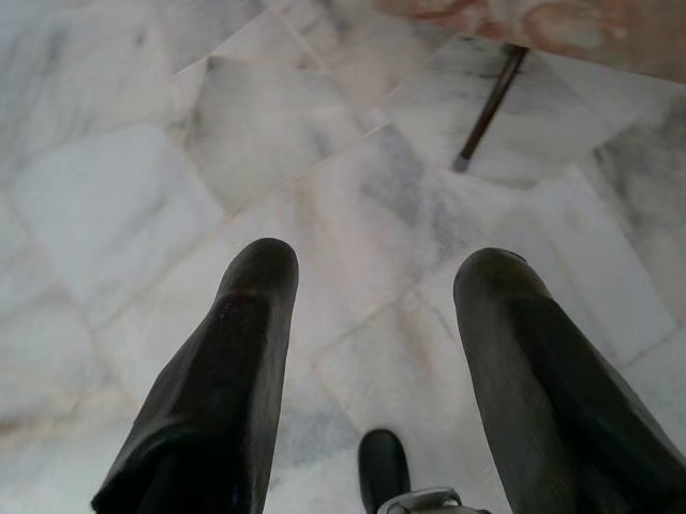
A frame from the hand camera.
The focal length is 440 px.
Query: Figure out whether the point at column 550, row 105 or the point at column 462, row 444 is nearer the camera. Return JSON.
Result: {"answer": "point at column 462, row 444"}
Query: How much is the distance from the point at column 36, row 295 to the point at column 550, row 105 (m)? Return JSON.
Result: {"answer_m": 0.987}
Query: How far back from the lens is the point at column 54, row 350 (m)? Return JSON.
Result: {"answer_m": 0.700}
Query: The point at column 45, row 214 is how far from the camera (m)? Return JSON.
Result: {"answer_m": 0.784}
Query: How far is the point at column 36, row 295 from me, looking through this camera (m)? Return JSON.
Result: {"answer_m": 0.730}
Query: In this picture, how far from the camera is the point at column 429, row 328 (m)? Return JSON.
Result: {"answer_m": 0.696}
Query: What's the camera's distance to the point at column 433, row 260 (m)? Return JSON.
Result: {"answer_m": 0.728}
